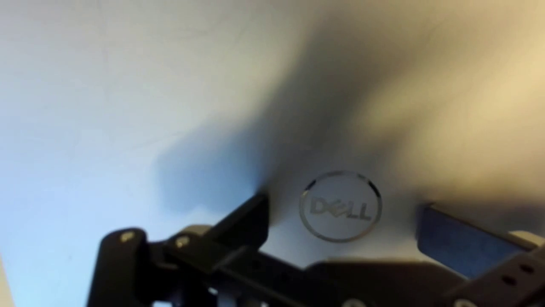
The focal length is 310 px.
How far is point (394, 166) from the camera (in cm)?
14.5
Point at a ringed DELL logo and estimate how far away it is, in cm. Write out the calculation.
Pixel: (341, 201)
Endpoints: (299, 206), (381, 206)
Size in the image = 381 - 299 = 82 px
Physical size: about 3.9 cm
Distance = focal length * physical size / size in the image = 310 * 3.9 / 82 = 14.7 cm
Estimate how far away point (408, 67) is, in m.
0.133
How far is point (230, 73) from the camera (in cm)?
13.7
